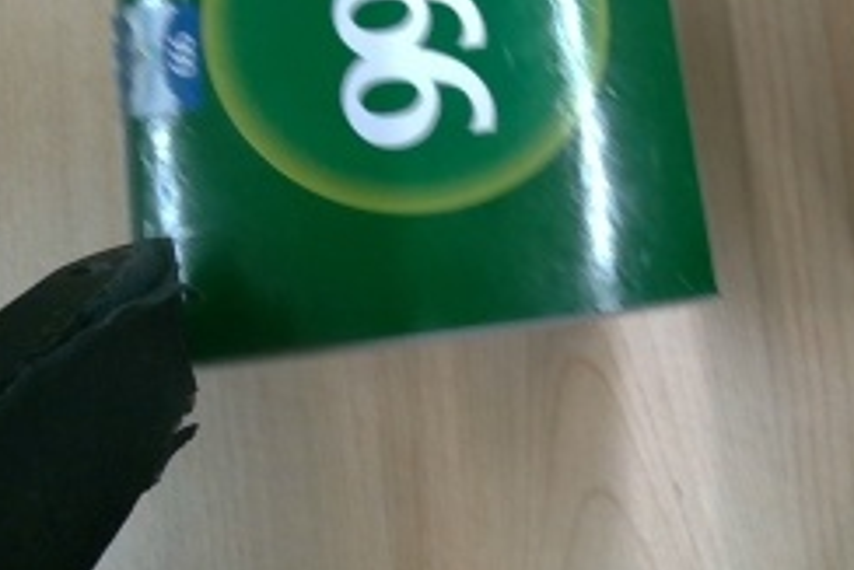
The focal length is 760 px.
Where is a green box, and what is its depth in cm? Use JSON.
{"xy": [414, 169], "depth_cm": 9.9}
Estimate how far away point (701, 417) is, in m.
0.17
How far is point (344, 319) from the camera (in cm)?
9.8
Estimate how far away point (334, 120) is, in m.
0.10
